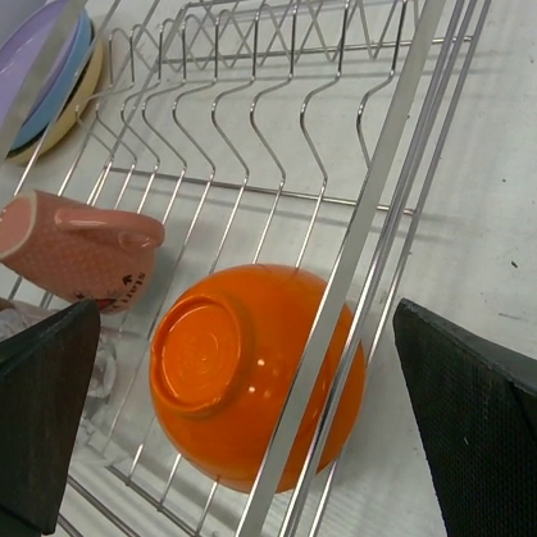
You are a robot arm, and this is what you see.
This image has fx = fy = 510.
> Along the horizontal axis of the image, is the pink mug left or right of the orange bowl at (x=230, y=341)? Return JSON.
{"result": "left"}
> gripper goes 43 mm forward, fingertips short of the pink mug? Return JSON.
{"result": true}
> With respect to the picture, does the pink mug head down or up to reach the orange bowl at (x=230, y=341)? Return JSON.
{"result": "down"}
